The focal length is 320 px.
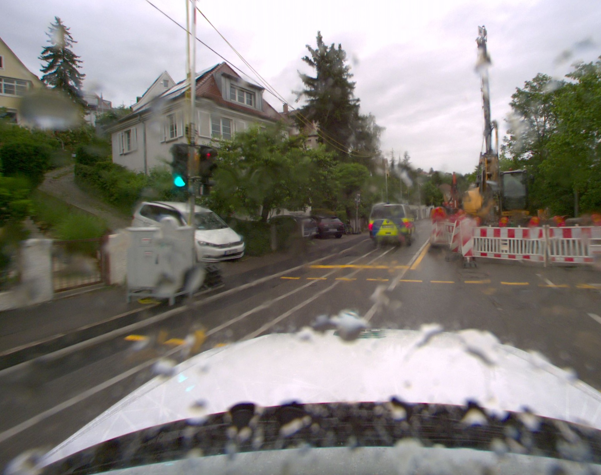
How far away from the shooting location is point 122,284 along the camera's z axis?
25.6 ft

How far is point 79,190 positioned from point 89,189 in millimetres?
1234

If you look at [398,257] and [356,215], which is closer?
[398,257]

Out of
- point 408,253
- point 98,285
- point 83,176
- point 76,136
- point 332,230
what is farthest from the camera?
point 76,136

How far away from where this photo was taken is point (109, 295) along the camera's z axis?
749cm

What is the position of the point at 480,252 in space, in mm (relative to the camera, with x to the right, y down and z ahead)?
(5472, 460, 8893)

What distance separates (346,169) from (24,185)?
21.2 m

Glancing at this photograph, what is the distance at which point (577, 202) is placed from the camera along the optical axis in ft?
68.7

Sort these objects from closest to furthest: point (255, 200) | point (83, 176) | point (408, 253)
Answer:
point (408, 253) < point (255, 200) < point (83, 176)

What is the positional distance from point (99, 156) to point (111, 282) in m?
24.9

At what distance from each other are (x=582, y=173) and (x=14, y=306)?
25008 mm

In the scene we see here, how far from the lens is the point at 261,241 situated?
41.1 ft

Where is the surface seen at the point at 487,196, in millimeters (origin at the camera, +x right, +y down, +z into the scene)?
(8032, -1679, 12309)

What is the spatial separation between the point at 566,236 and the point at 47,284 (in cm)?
1123

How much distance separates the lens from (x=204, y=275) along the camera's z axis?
6.99 metres

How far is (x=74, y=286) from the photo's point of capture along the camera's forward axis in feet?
25.7

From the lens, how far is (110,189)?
18998 mm

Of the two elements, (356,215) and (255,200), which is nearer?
(255,200)

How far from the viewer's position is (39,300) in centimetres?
652

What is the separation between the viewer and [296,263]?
10.3m

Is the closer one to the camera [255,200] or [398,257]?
[398,257]

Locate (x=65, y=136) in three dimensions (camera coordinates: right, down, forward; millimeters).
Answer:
(-27178, -12088, 42215)

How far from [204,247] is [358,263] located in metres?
4.64
